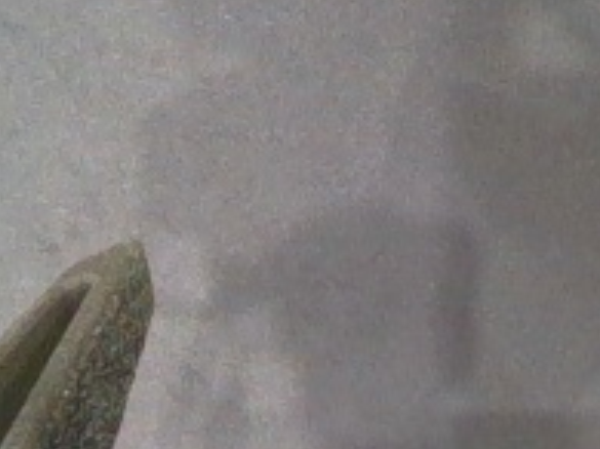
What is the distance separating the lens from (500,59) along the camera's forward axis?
22.0 centimetres

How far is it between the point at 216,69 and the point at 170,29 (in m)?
0.012

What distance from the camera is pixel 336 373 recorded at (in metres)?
0.254

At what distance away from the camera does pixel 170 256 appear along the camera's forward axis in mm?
242

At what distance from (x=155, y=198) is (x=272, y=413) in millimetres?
64

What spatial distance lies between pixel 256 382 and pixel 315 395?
1.5cm

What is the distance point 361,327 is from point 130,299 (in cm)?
13.3

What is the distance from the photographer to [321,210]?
236 mm

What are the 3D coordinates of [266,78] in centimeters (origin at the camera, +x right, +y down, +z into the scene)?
(-0.6, -3.1, 22.5)

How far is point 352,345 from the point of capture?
0.250m

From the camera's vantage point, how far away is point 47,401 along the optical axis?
0.317 feet

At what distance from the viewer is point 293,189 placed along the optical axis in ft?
0.769

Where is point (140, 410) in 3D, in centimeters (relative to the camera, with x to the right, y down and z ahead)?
(-4.0, 4.8, 26.0)

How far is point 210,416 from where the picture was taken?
260mm

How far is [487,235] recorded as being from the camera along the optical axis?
0.777 ft

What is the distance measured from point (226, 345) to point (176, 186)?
0.043 m

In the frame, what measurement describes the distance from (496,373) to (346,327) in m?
0.041

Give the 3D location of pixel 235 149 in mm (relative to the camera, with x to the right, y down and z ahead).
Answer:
(-14, -16, 231)
